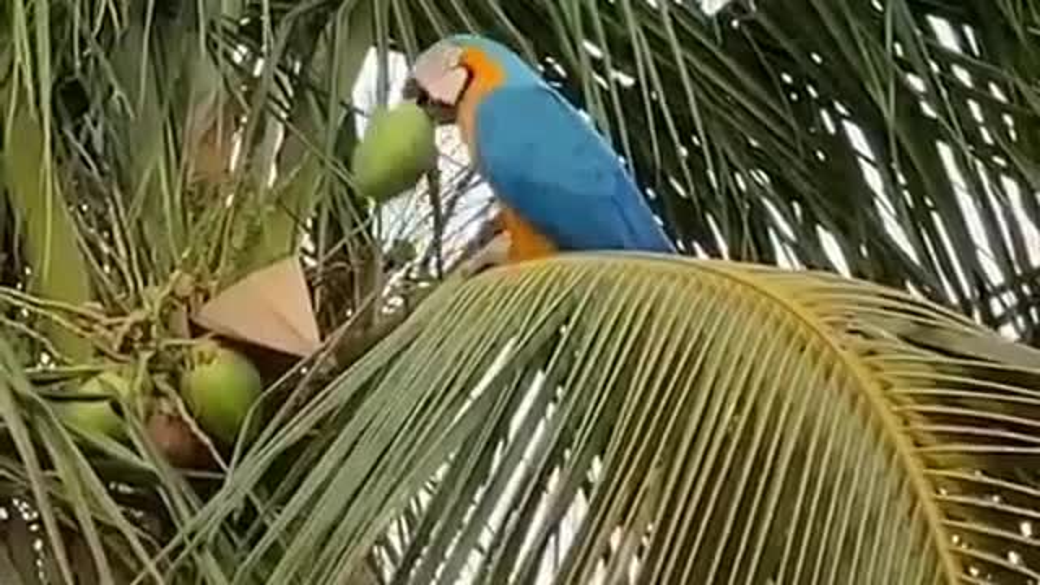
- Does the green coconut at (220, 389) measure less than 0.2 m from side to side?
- yes
